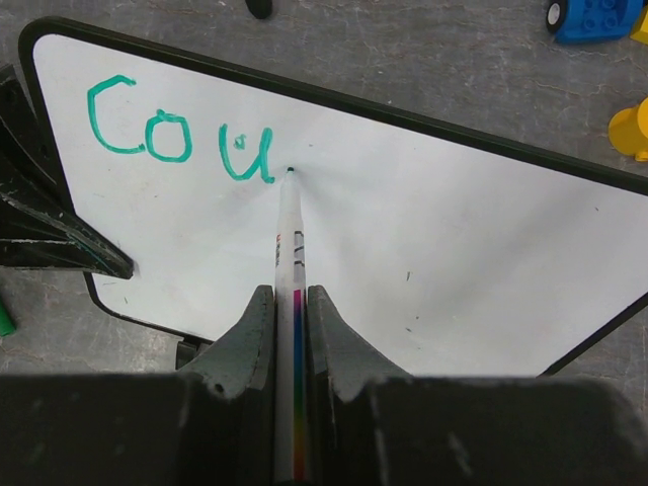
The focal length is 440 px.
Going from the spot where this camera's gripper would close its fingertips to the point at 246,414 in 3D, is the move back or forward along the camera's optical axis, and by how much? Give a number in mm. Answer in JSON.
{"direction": "back", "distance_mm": 91}

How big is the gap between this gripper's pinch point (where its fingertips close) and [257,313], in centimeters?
3.7

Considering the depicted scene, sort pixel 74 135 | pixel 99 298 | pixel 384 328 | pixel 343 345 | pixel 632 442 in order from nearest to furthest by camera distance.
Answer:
pixel 632 442 < pixel 343 345 < pixel 74 135 < pixel 384 328 < pixel 99 298

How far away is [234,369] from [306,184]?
126 millimetres

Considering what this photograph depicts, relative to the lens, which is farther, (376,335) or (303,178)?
(376,335)

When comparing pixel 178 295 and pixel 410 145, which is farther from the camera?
pixel 178 295

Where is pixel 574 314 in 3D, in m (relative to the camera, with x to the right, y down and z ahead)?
(0.123, 0.035, 0.220)

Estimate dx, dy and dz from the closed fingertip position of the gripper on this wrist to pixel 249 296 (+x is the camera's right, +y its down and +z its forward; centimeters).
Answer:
(-3.5, 1.4, 11.3)

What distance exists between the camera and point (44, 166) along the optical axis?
22.6cm

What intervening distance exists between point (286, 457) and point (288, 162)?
12.9 centimetres

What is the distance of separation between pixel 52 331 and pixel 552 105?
1.435 feet

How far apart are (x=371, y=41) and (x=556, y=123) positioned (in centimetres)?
16.3

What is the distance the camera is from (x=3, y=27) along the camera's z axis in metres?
0.346

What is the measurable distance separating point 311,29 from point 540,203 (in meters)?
0.256

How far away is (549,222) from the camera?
187 mm

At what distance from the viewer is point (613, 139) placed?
1.176 ft

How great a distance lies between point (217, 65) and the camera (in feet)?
0.535

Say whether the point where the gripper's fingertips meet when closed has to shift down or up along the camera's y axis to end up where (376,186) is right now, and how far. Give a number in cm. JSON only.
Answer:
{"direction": "up", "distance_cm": 4.2}

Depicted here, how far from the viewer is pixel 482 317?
23.4 cm

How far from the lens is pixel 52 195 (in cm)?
22.9

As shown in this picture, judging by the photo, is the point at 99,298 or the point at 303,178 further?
the point at 99,298

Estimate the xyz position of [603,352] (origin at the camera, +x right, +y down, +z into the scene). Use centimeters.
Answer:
(21.6, 8.5, 34.8)

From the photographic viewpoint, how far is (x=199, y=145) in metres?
0.188

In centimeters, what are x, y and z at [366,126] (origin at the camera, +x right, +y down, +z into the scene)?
(1.6, -4.5, 17.0)

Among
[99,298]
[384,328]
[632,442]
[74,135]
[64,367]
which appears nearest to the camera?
[632,442]

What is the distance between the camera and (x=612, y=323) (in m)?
0.220

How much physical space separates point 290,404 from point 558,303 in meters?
0.172
